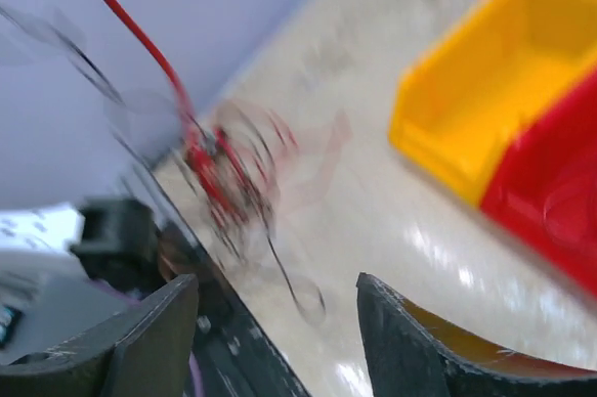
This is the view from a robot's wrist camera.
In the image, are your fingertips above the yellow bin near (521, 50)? No
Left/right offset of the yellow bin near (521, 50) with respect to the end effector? Right 0.238 meters
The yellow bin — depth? 0.392 meters
